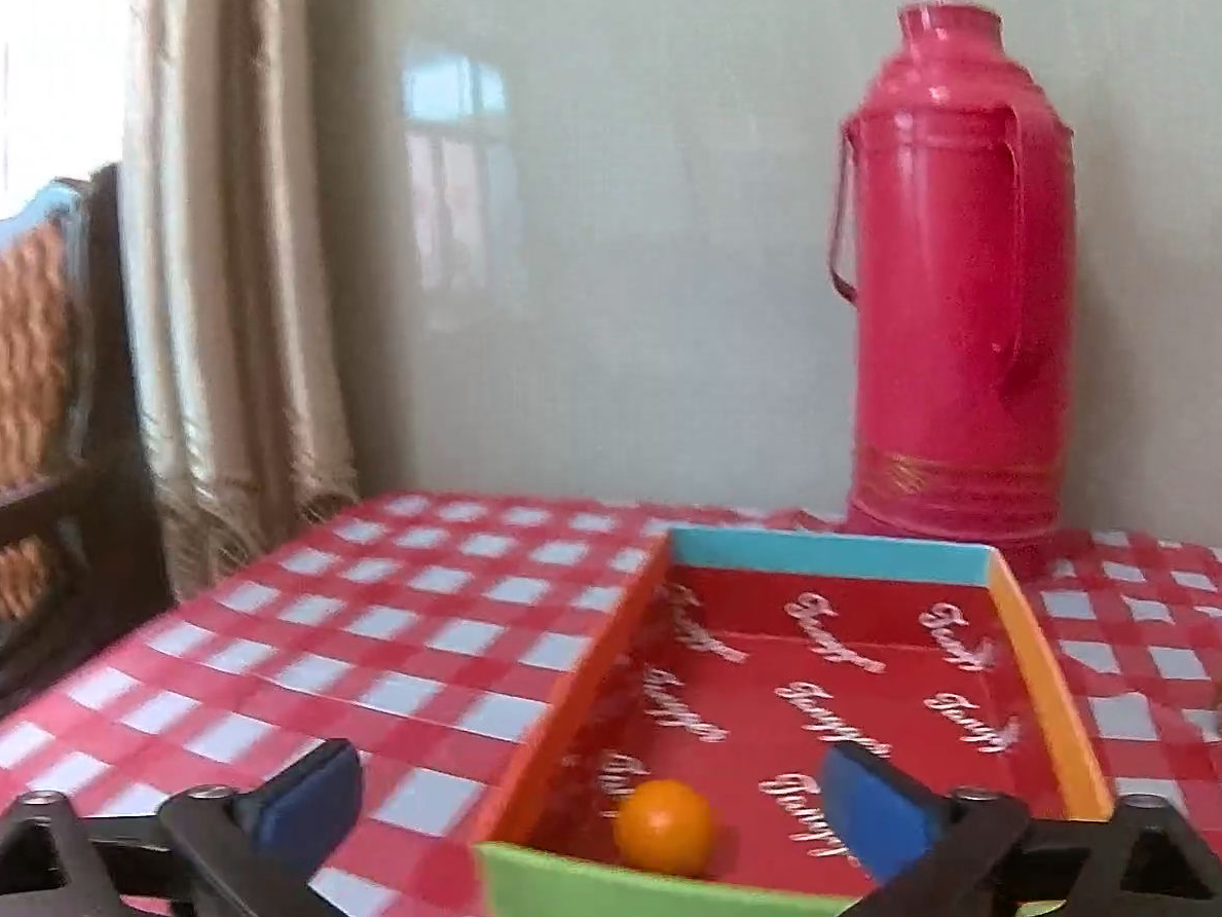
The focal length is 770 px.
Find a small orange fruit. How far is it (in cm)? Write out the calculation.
Position in the image: (665, 826)
Edge pixels: (612, 823), (713, 830)
Apparent size = sqrt((713 - 612)^2 + (830 - 823)^2) = 101 px
Actual size: about 3.2 cm
Distance from the camera = focal length * actual size / apparent size = 770 * 3.2 / 101 = 24.4 cm
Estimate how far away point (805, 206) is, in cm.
52.2
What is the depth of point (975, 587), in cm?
34.5
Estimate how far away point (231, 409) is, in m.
0.618
